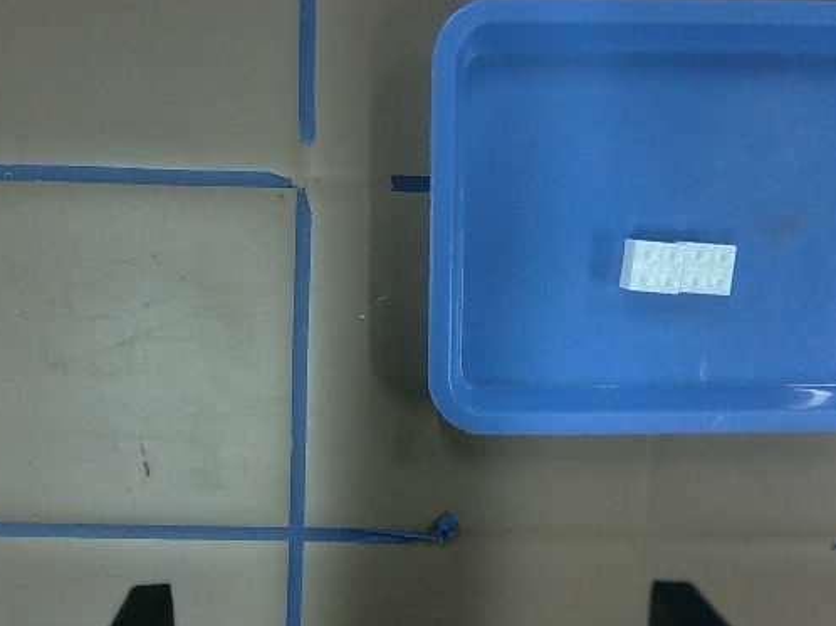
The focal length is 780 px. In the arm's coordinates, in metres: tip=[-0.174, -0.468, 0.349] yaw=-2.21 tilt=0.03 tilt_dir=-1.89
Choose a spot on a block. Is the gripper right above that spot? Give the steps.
Block: at (650, 262)
Spot straight below the gripper: (362, 343)
Error right in the picture ≈ 0.183 m
Error up in the picture ≈ 0.051 m
Picture right, in the arm's axes = (cos(yaw), sin(yaw)) = (cos(-2.21), sin(-2.21)) = (-0.597, -0.803)
Picture up, in the arm's axes = (-sin(yaw), cos(yaw)) = (0.803, -0.597)
Move = error right × picture right + error up × picture up = 0.183 × (-0.597, -0.803) + 0.051 × (0.803, -0.597) = (-0.068, -0.177) m
Target = tip + move = (-0.174, -0.468) + (-0.068, -0.177) = (-0.242, -0.645) m
Distance to move = √((-0.068)² + (-0.177)²) = 0.190 m
Lined up (within 0.02 m)? 0.190 ≥ 0.02, so no
